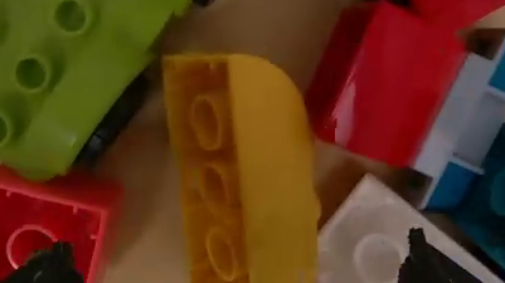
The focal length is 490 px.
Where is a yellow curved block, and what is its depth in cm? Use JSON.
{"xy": [256, 189], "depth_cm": 10.2}
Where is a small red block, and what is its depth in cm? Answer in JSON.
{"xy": [35, 234], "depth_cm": 12.2}
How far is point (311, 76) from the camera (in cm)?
13.6
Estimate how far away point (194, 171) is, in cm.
11.6
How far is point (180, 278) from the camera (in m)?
0.146
